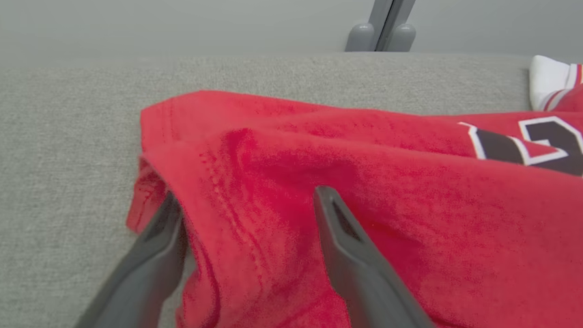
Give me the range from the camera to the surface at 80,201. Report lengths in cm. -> 15.4
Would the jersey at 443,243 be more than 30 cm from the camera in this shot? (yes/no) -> no
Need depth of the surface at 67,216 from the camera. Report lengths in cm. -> 14.8
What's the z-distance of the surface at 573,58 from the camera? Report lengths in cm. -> 63.8
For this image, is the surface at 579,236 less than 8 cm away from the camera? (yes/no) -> no
